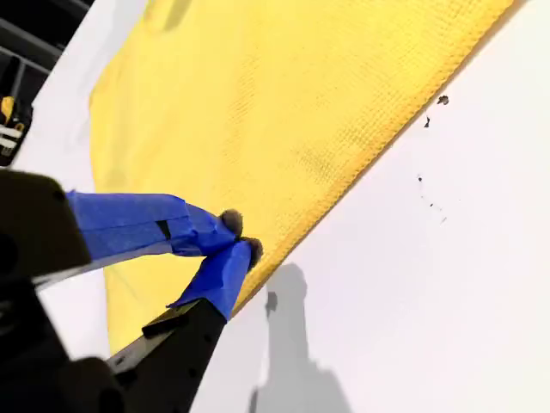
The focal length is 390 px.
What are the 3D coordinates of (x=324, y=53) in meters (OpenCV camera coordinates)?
(0.020, -0.066, 0.171)

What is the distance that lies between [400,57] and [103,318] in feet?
0.79

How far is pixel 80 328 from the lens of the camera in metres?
0.28

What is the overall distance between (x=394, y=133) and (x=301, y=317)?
74 mm

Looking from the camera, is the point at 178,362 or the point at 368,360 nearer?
the point at 178,362

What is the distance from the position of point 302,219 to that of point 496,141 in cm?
7.2

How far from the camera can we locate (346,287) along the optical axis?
133mm

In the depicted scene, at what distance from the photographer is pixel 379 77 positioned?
0.477 feet

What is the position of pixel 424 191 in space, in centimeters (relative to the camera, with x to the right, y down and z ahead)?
(4.6, -0.4, 12.3)

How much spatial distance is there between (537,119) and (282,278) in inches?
3.93

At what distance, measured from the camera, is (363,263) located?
5.17 inches

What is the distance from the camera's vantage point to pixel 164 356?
81mm

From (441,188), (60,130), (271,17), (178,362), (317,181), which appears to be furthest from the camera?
(60,130)

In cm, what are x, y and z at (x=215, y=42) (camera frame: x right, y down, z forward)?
(-3.8, -9.9, 23.8)

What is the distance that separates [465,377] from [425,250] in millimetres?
35

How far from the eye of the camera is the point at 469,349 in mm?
103

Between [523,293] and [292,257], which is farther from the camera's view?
[292,257]

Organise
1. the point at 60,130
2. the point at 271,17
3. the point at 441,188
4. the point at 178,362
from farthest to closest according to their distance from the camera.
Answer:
the point at 60,130 > the point at 271,17 > the point at 441,188 > the point at 178,362

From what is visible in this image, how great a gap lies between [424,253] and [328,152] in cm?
5.5

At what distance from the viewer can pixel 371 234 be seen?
0.13 metres

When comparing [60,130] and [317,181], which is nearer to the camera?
[317,181]

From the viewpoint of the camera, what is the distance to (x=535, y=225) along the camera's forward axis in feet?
0.33

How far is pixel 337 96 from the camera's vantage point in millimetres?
158
